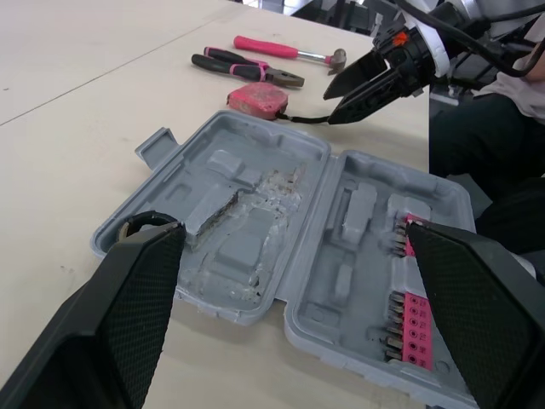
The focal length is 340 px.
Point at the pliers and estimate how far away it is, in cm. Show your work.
Location: (216, 60)
Edge pixels: (193, 54), (303, 81)
Apparent span = √((303 - 193)² + (81 - 54)²) = 113 px
True span ≈ 15.2 cm
Distance = focal length · true span / apparent span = 340 · 15.2 / 113 = 45.7 cm
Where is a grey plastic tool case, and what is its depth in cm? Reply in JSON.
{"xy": [288, 221], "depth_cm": 25.5}
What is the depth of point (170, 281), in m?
0.09
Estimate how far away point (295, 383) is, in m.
0.18
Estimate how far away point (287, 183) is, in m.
0.29
